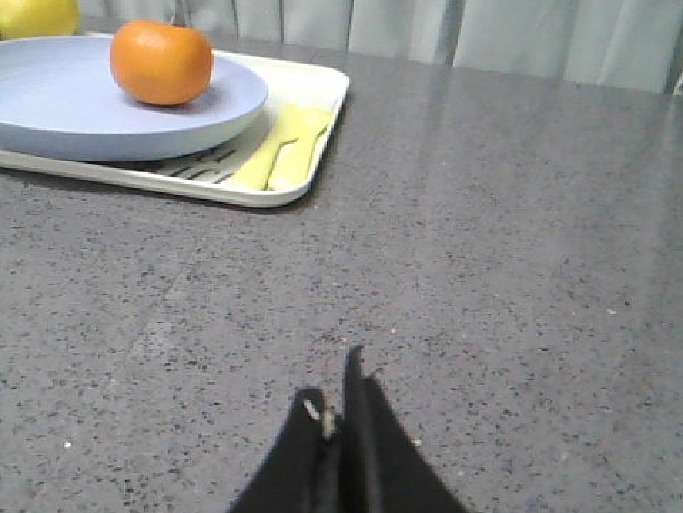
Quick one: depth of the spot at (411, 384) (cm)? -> 30.7
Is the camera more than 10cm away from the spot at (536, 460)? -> yes
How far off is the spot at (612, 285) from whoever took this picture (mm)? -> 395
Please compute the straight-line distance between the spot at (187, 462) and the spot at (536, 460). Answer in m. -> 0.133
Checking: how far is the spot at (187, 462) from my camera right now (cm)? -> 25.7
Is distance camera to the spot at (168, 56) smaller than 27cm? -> no
